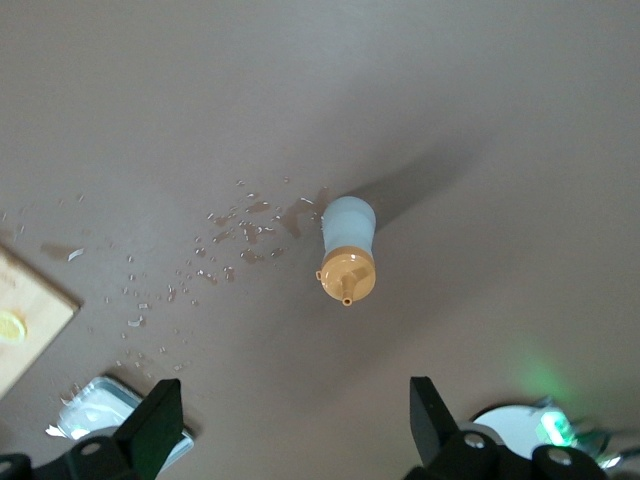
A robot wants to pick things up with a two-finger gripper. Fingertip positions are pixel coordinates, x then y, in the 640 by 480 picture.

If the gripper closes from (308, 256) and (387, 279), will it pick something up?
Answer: Yes

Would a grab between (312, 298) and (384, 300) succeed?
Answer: No

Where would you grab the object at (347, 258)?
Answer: [[311, 264], [385, 266]]

